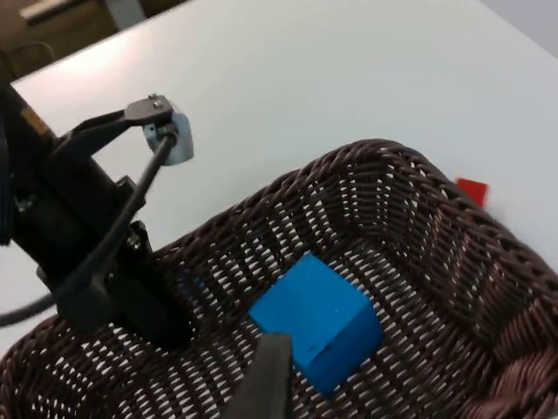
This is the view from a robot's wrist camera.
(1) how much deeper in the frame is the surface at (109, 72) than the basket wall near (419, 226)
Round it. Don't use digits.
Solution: Eleven inches.
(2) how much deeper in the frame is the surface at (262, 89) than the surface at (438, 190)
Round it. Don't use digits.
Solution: Ten inches.
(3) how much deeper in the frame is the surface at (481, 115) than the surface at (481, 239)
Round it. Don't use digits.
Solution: Nine inches.
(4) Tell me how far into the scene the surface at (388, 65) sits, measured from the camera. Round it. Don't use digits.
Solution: Twenty-four inches.
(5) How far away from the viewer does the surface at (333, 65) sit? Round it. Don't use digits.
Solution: Twenty-four inches.
